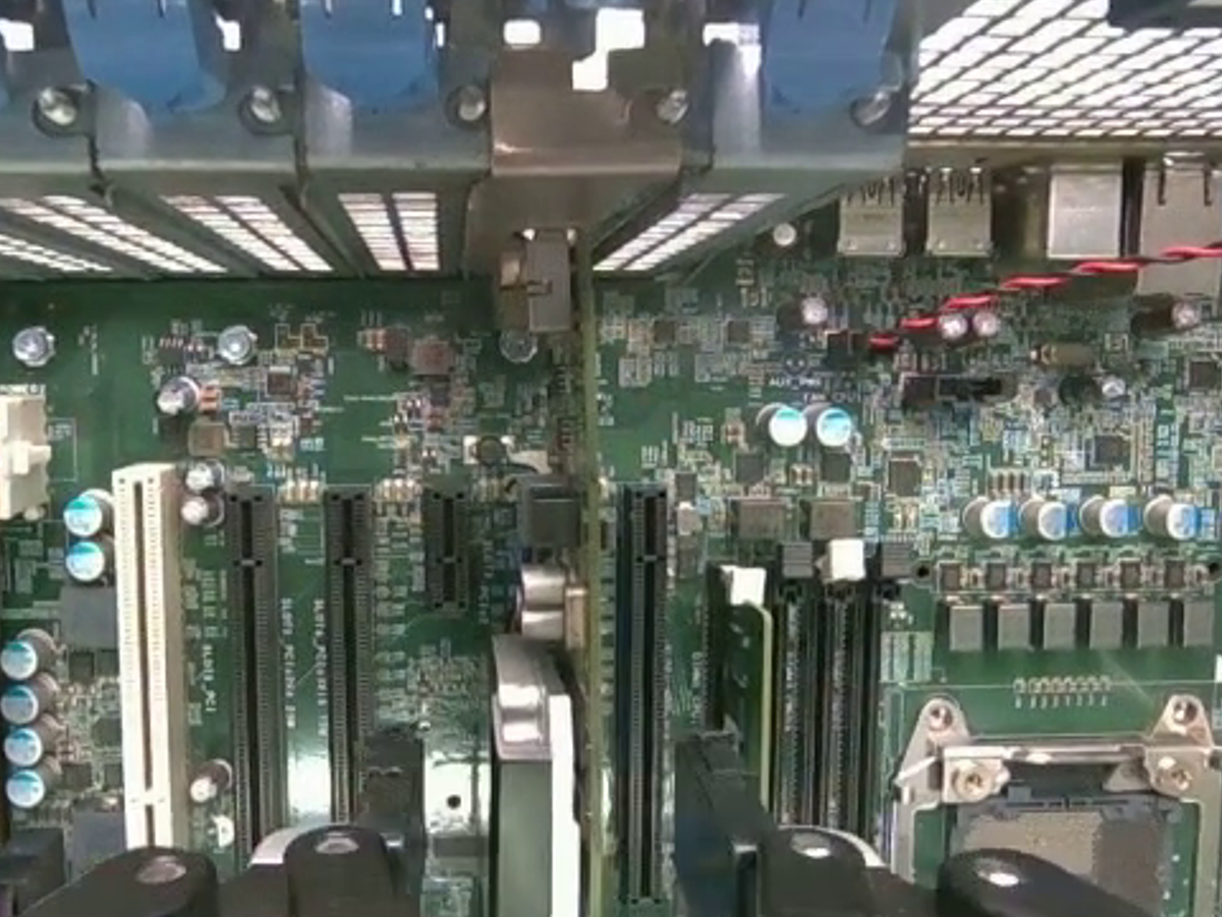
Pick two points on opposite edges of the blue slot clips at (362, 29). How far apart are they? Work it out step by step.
Real size ≈ 1.2 cm
Opposite edges: (304, 29), (436, 29)
Size in pixels = 436 − 304 = 132 px
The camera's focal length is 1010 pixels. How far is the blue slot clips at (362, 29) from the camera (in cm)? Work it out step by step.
Depth = focal length × real size ÷ size in pixels = 1010 × 1.2 ÷ 132 = 9.2 cm
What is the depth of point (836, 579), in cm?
20.1
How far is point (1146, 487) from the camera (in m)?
0.22
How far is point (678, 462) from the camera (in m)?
0.21
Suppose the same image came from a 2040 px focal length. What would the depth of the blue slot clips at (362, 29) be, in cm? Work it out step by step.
Depth = focal length × real size ÷ size in pixels = 2040 × 1.2 ÷ 132 = 18.5 cm
